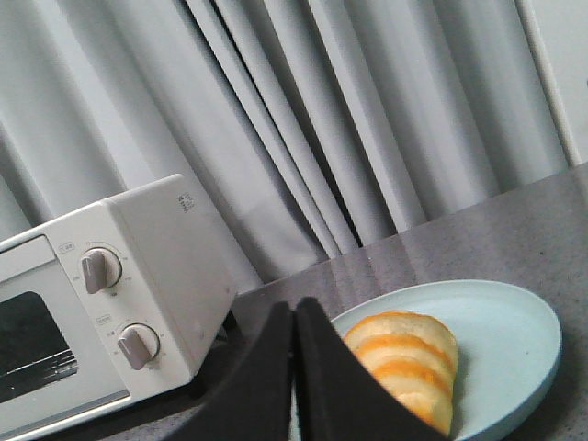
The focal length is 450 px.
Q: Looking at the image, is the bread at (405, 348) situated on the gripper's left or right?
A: right
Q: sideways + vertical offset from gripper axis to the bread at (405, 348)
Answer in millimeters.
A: right 69 and down 110
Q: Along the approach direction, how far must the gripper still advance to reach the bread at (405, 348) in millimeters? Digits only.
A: 136
